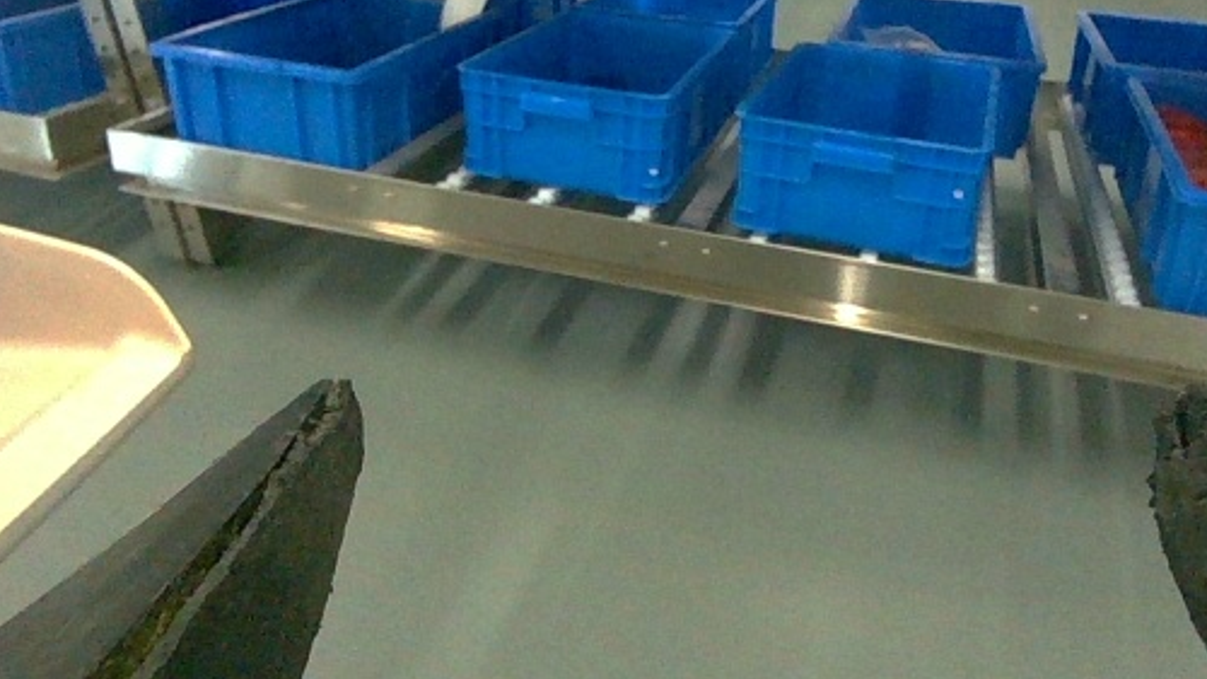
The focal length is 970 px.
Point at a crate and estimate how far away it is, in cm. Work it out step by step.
Pixel: (865, 143)
Endpoints: (742, 124), (989, 168)
Apparent size = √((989 - 742)² + (168 - 124)²) = 251 px
Actual size ≈ 30.7 cm
Distance from the camera = focal length × actual size / apparent size = 970 × 30.7 / 251 = 118.6 cm
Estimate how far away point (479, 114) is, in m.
1.387
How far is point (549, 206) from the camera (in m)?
1.304
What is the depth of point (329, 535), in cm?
9.3
